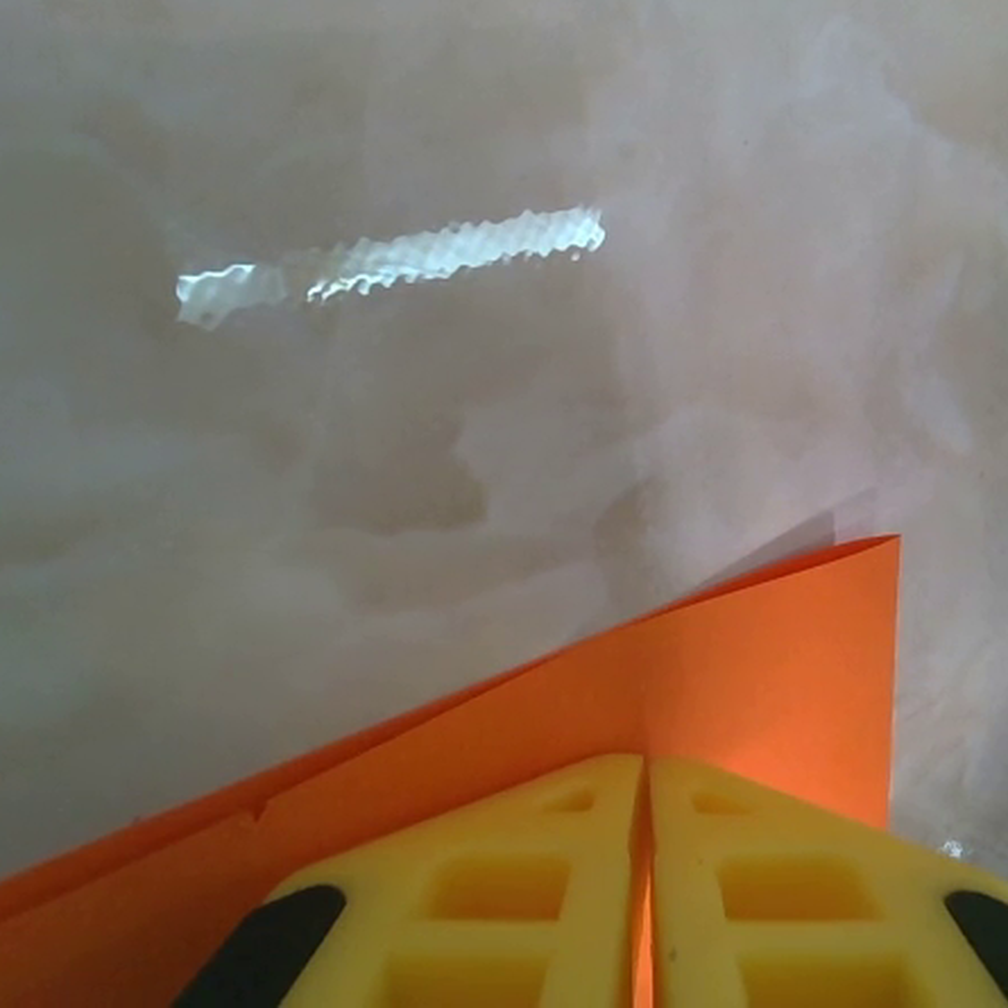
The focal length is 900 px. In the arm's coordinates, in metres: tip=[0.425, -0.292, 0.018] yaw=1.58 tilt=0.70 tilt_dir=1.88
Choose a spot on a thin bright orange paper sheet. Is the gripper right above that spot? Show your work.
Thin bright orange paper sheet: at (757, 678)
Spot straight below the gripper: (639, 794)
Gap right in the image ≈ 0.015 m
Gap up in the image ≈ 0.010 m
Image right, in the arm's axes = (cos(yaw), sin(yaw)) = (cos(1.58), sin(1.58)) = (-0.009, 1.000)
Image up, in the arm's axes = (-sin(yaw), cos(yaw)) = (-1.000, -0.009)
Move = gap right * image right + gap up * image up = 0.015 * (-0.009, 1.000) + 0.010 * (-1.000, -0.009) = (-0.010, 0.015) m
Goal = tip + move = (0.425, -0.292) + (-0.010, 0.015) = (0.415, -0.277) m
Length of the move = sqrt((-0.010)^2 + 0.015^2) = 0.018 m
Lined up (within 0.02 m)? 0.018 < 0.02, so yes
